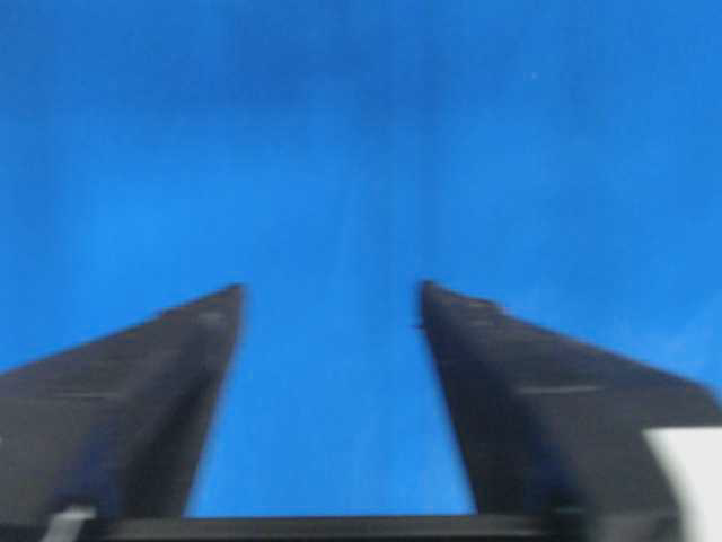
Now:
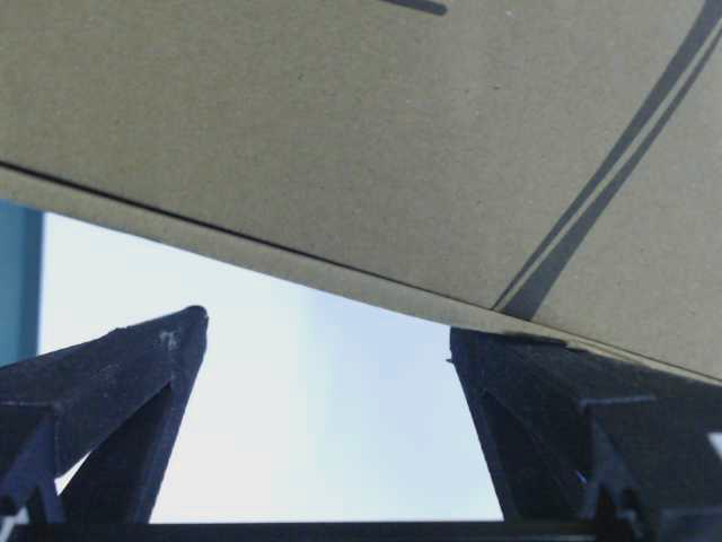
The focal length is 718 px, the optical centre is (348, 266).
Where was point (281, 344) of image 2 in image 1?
out of view
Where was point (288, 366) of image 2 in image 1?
out of view
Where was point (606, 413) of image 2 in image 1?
on the gripper
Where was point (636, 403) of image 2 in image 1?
on the gripper
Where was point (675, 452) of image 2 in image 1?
on the gripper
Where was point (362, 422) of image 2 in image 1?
out of view
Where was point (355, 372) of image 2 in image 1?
out of view
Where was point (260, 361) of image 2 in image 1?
out of view
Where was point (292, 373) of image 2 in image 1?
out of view
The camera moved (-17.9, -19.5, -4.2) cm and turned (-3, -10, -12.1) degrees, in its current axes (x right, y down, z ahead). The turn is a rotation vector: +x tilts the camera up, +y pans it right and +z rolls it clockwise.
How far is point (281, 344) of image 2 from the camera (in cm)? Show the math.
In image 1: out of view, so can't triangulate
Depth: about 32.4 cm
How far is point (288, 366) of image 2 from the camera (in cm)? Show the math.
In image 1: out of view, so can't triangulate
Depth: about 32.6 cm
